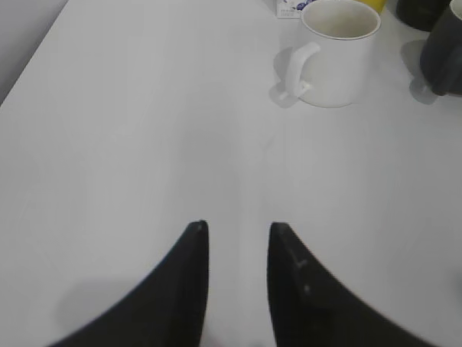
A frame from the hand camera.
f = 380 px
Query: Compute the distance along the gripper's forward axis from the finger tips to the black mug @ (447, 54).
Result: 0.311m
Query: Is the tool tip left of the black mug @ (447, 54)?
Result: yes
